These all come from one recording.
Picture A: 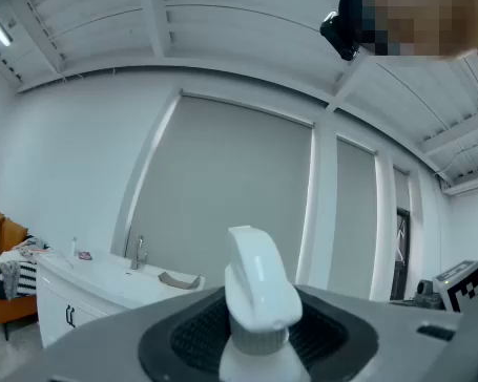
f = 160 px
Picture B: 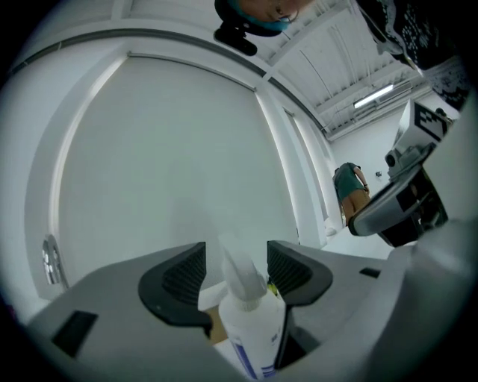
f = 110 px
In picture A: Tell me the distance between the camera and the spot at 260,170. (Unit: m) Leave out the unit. 1.54
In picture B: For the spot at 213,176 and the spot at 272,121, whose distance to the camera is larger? spot at 272,121
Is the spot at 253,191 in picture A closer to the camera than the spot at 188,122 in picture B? no
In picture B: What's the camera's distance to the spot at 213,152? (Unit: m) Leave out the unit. 0.70
